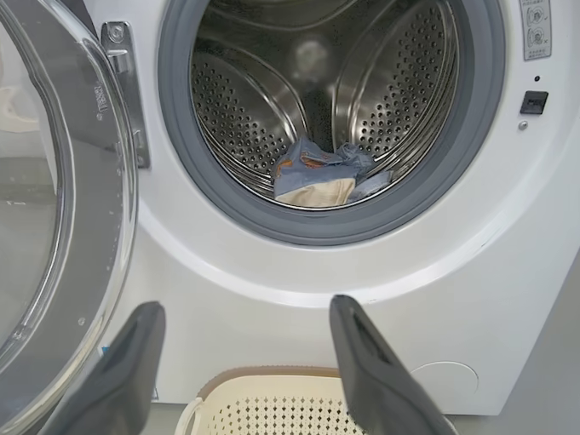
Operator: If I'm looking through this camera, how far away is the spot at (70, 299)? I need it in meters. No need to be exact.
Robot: It's 0.30 m away.
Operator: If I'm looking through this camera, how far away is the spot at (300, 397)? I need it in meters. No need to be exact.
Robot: It's 0.52 m away.
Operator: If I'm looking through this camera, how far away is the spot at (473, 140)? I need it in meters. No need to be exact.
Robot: It's 0.42 m away.
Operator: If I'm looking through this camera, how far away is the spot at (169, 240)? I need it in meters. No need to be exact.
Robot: It's 0.46 m away.
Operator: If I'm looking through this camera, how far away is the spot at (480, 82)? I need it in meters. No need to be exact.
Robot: It's 0.40 m away.
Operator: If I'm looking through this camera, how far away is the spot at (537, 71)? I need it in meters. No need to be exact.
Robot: It's 0.39 m away.
